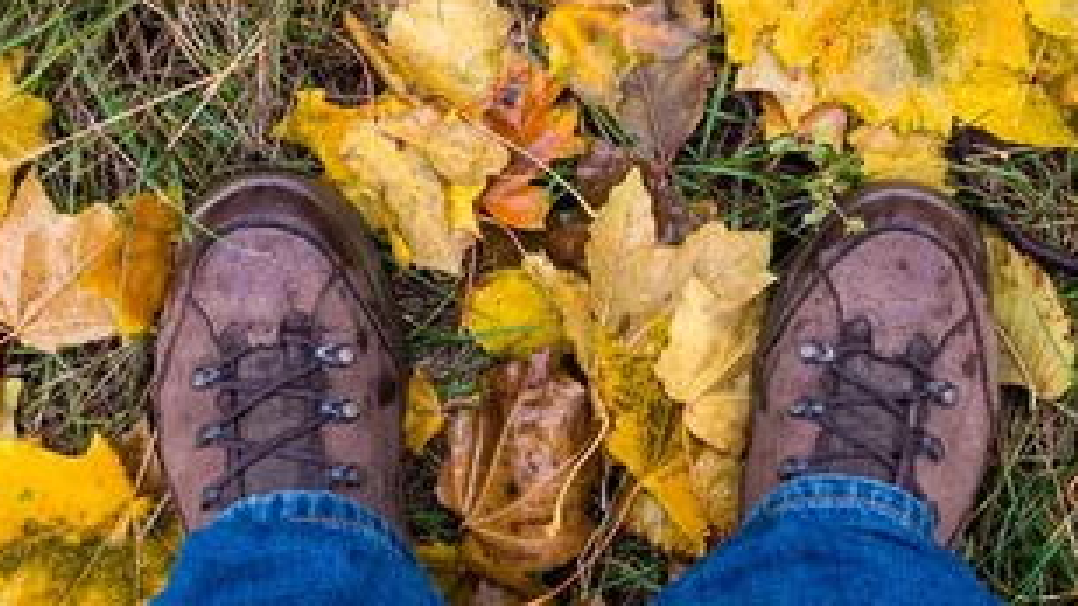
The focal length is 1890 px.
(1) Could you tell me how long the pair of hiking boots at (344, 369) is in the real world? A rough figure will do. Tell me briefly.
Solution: 37 cm end to end.
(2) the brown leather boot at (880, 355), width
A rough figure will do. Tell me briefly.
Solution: Somewhere near 11 cm.
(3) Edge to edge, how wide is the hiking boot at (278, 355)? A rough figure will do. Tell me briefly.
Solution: Probably around 11 cm.
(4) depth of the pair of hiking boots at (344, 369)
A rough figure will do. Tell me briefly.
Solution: I'd estimate 85 cm.
